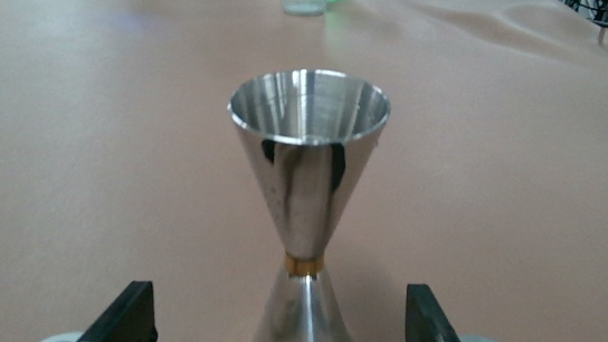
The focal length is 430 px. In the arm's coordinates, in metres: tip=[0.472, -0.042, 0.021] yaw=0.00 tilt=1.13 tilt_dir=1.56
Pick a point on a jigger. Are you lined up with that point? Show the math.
Jigger: pixel (307, 190)
Going straight down, the gripper lands at: (281, 291)
Error right in the image ≈ 0.010 m
Error up in the image ≈ -0.006 m, ignoring height (the point only appears above the landing spot because of the viewpoint)
Image right, in the arm's axes = (cos(yaw), sin(yaw)) = (cos(0.00), sin(0.00)) = (1.000, 0.000)
Image up, in the arm's axes = (-sin(yaw), cos(yaw)) = (0.000, 1.000)
Move = error right × image right + error up × image up = 0.010 × (1.000, 0.000) + (-0.006) × (0.000, 1.000) = (0.010, -0.006) m
Goal = tip + move = (0.472, -0.042) + (0.010, -0.006) = (0.482, -0.048) m
Length of the move = √(0.010² + (-0.006)²) = 0.012 m
Lined up (within 0.02 m)? 0.012 < 0.02, so yes
